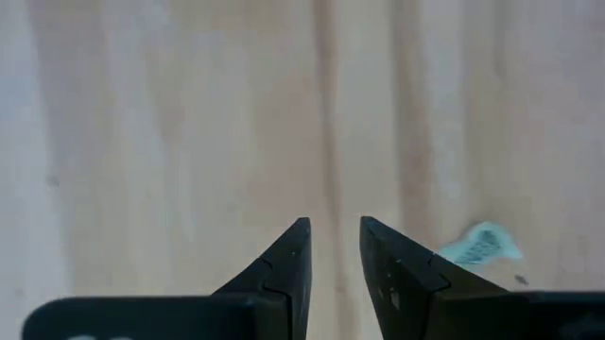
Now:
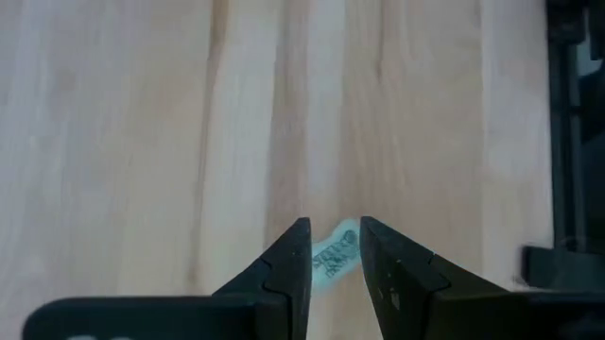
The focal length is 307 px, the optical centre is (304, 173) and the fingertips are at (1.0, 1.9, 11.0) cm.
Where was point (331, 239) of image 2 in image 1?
[467, 240]
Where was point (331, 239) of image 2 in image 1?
[467, 240]
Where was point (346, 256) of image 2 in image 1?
[486, 255]
